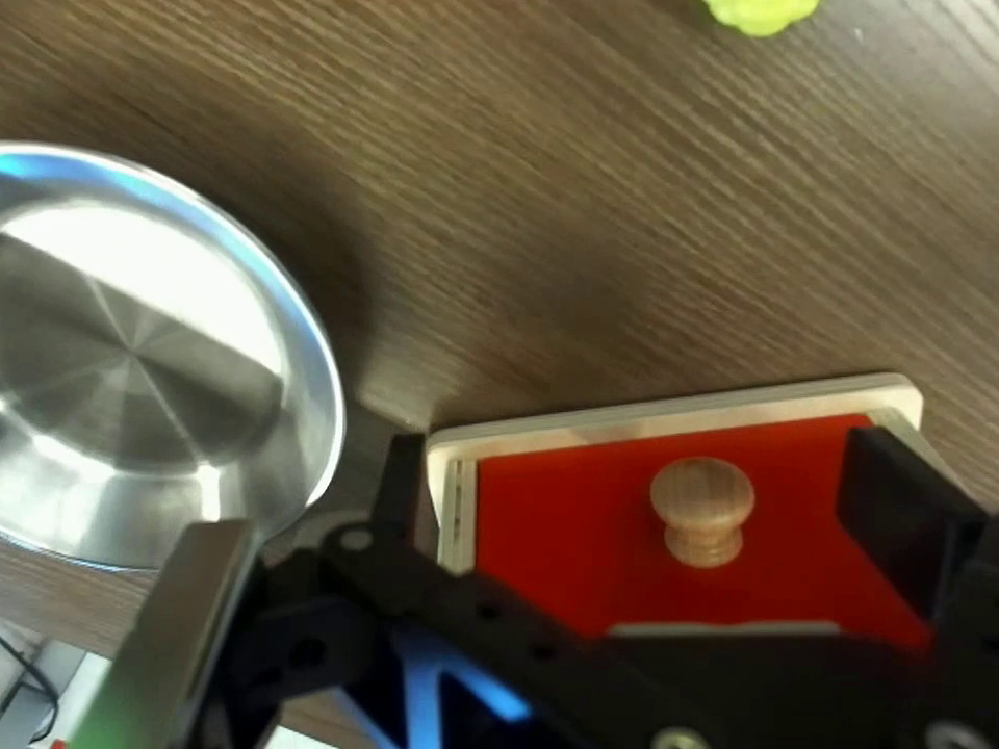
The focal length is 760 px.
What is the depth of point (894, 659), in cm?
9.2
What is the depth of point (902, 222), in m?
0.207
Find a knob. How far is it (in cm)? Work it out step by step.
Position in the image: (702, 506)
Edge pixels: (689, 458), (726, 564)
Size in the image = sqrt((726 - 689)^2 + (564 - 458)^2) = 112 px
Actual size: about 2.8 cm
Depth = focal length * actual size / size in the image = 760 * 2.8 / 112 = 19.0 cm
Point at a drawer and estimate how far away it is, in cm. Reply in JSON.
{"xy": [587, 524], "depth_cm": 20.4}
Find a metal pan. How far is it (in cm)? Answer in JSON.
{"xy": [113, 354], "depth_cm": 23.1}
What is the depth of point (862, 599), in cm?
17.3
